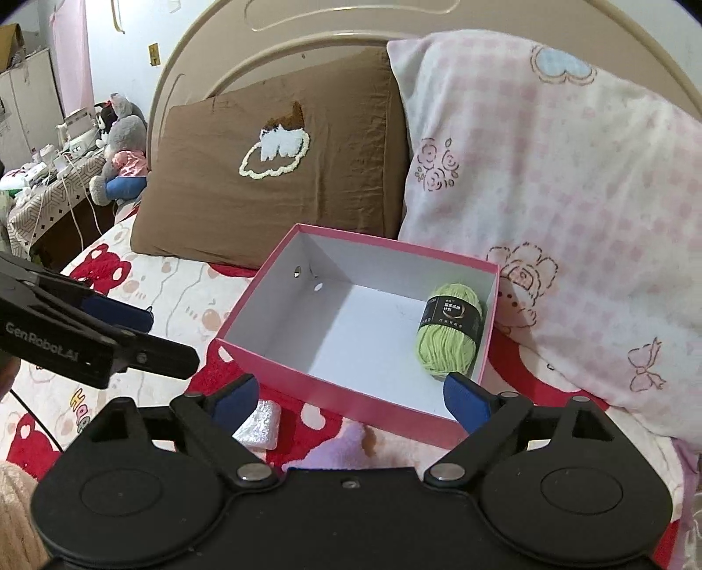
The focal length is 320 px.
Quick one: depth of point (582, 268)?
Approx. 30.3cm
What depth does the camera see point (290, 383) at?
Approx. 34.9cm
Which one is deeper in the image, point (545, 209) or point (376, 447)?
Point (376, 447)
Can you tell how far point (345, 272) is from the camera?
Approx. 48.5cm
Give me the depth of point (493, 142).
Approx. 30.1cm
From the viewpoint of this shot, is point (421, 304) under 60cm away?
Yes
